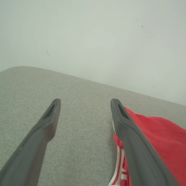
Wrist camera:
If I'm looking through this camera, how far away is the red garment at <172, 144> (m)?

Approximately 0.220 metres.

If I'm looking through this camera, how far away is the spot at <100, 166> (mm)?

Roughly 205 millimetres from the viewpoint.

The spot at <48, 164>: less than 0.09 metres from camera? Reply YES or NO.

NO

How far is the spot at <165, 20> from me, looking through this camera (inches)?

Depth: 20.5 inches.

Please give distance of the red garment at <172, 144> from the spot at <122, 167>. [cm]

approx 9.4 centimetres

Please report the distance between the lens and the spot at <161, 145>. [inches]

Maybe 8.6 inches.

